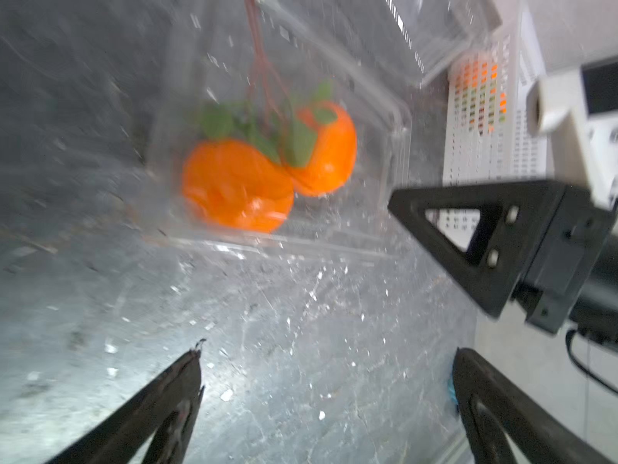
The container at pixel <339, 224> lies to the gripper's right.
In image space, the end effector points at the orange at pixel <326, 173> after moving up.
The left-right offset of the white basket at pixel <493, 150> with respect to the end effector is 22.1 centimetres to the right.
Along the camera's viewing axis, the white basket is 34.8 centimetres out.
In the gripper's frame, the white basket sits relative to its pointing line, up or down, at 1.1 centimetres up.
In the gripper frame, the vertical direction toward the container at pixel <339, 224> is down.
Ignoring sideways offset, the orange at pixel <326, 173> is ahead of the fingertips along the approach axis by 9.5 centimetres.
